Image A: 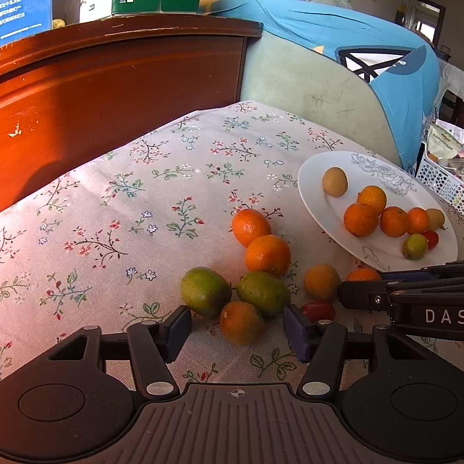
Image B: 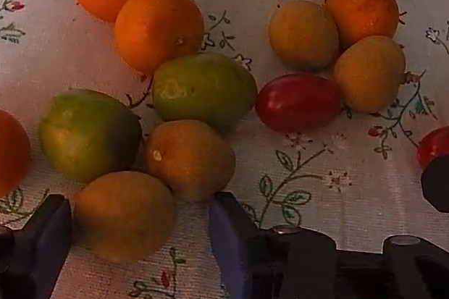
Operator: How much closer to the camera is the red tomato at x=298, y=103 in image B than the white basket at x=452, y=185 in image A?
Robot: 712 mm
